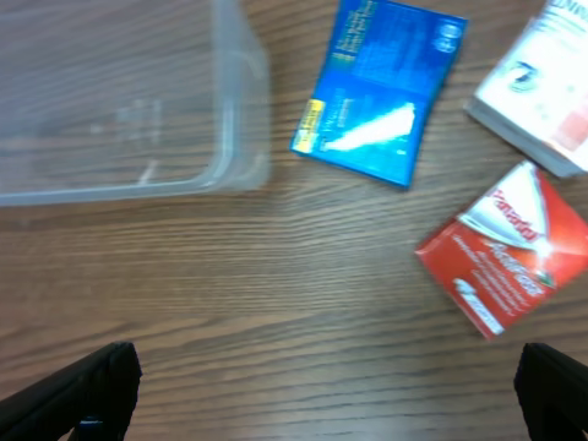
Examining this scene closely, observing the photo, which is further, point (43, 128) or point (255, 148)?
point (43, 128)

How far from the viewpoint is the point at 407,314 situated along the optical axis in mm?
272

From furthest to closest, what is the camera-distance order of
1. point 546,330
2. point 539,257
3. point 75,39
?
point 75,39 → point 546,330 → point 539,257

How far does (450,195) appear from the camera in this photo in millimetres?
265

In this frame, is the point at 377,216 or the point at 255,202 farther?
the point at 255,202

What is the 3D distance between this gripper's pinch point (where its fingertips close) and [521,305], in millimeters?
184

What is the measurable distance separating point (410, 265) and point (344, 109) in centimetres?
11.5

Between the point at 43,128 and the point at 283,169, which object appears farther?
the point at 43,128

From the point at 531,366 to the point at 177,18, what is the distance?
0.340 meters

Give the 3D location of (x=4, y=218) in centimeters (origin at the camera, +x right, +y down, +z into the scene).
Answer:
(-25.3, -0.2, 36.5)

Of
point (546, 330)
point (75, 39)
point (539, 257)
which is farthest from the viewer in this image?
point (75, 39)

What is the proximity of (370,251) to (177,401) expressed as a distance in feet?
0.630

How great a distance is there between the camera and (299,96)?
29.5 centimetres

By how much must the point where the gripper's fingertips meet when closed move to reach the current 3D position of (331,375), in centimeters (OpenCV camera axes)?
(2.1, 7.7, 19.0)

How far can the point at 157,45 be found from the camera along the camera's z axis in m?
0.327

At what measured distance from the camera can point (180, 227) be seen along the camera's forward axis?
31.9 cm

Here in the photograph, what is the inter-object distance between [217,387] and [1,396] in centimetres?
20.3

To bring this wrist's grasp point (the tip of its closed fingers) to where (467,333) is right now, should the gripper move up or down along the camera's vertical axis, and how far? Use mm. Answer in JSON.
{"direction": "down", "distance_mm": 42}

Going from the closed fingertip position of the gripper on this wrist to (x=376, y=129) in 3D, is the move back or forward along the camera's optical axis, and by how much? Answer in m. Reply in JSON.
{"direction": "forward", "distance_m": 0.152}

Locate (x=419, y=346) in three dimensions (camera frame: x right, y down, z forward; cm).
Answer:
(8.7, 8.7, 26.9)

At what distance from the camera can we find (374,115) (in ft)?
0.811

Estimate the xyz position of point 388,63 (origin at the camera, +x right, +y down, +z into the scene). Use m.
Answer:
(0.060, -0.099, 0.246)

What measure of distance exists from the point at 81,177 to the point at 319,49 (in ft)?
0.728

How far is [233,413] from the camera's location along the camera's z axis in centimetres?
30.5

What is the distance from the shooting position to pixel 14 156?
363 millimetres

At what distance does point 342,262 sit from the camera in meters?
0.284
